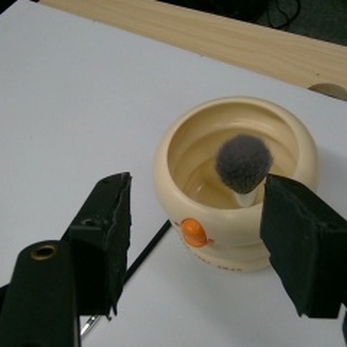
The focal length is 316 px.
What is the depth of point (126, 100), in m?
0.37
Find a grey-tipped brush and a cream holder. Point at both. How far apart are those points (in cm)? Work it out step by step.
Grey-tipped brush: pixel (243, 165), depth ≈ 12.4 cm
Cream holder: pixel (236, 210), depth ≈ 17.0 cm
Offset across the image ≈ 2.4 cm
Depth offset = 17.0 - 12.4 = 4.6 cm
Straight-line distance = √(offset across the image² + depth offset²) = √(2.4² + 4.6²) = 5.2 cm
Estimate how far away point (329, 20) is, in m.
1.25
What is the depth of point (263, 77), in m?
0.34
